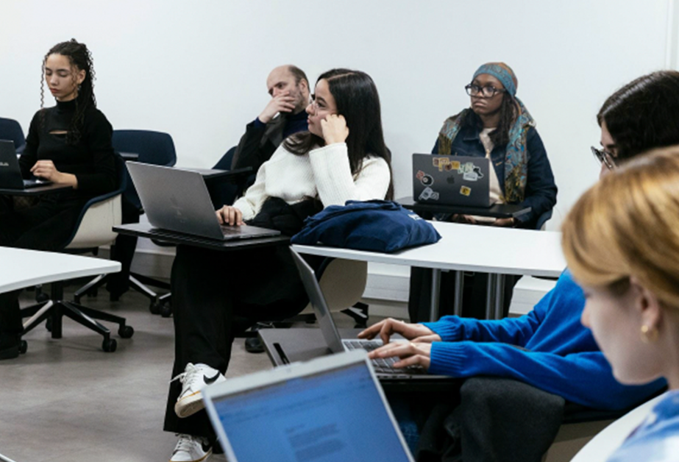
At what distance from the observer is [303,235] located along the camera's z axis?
2856mm

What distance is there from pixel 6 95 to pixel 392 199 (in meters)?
3.74

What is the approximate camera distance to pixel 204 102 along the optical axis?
5.92 m

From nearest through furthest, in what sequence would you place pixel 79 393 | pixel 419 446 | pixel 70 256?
1. pixel 419 446
2. pixel 70 256
3. pixel 79 393

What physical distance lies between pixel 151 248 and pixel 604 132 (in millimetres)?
4529

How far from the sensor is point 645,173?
2.80 feet

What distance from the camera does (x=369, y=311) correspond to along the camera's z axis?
5.46m

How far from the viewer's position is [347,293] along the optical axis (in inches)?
137

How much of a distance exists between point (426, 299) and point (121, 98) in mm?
3240

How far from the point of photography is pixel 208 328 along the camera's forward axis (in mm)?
3006

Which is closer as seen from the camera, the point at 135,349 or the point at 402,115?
the point at 135,349

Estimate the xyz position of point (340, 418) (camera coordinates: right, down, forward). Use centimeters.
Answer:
(0, 20, 108)

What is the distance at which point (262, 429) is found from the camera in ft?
3.32

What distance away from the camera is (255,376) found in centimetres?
102

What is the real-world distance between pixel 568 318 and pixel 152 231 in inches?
64.2

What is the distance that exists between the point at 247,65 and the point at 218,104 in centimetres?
28

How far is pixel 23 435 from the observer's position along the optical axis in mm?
3234

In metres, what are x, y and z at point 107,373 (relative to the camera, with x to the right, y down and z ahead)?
(-0.93, 0.57, 4.05)

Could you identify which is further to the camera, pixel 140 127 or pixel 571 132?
pixel 140 127

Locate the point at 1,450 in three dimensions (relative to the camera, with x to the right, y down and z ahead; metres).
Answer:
(-1.04, 0.67, 3.08)

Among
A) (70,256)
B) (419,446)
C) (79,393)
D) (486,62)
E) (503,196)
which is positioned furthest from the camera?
(486,62)

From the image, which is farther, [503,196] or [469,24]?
[469,24]

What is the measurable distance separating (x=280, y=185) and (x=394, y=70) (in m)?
2.12
